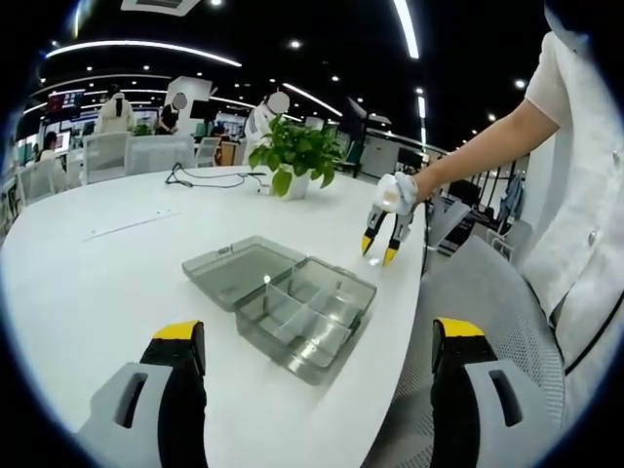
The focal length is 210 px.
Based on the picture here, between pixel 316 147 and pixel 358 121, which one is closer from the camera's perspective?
pixel 316 147

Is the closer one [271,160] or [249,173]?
[271,160]

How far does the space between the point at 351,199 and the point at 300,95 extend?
199.62 inches

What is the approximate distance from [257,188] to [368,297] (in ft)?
2.270

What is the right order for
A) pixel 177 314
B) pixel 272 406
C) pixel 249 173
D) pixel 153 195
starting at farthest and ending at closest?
pixel 249 173, pixel 153 195, pixel 177 314, pixel 272 406

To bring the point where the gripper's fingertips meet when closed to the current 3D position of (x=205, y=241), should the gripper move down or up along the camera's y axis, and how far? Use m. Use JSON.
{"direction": "up", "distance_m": 0.042}

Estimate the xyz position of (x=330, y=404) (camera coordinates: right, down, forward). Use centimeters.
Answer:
(1.3, 16.9, 15.0)

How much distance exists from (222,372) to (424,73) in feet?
14.360

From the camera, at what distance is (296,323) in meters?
0.246

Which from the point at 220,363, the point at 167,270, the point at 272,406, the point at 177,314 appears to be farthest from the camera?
the point at 167,270

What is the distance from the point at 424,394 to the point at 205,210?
0.609 m

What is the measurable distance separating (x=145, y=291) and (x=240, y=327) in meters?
0.159

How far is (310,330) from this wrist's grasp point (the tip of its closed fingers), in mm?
140

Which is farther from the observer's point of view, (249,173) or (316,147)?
(249,173)

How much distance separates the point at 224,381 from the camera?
0.146 m

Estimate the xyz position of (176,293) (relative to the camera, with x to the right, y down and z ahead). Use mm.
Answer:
(-193, 85, 228)

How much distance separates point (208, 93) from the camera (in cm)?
386.2

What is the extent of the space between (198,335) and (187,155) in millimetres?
1247

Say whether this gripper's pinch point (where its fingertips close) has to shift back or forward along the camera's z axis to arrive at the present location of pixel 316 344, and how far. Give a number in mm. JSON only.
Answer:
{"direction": "forward", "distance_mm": 104}

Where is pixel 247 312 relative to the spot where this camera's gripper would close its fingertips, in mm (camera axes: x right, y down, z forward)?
(-83, 33, 99)

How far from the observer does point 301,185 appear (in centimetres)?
75.5

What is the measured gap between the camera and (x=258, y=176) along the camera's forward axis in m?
1.024

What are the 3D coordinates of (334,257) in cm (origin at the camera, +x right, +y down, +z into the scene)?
(3.9, 5.2, 42.9)

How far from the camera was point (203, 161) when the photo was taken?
8.187 ft

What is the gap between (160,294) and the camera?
21.4cm

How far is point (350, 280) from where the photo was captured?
293 mm

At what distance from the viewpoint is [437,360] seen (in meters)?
0.073
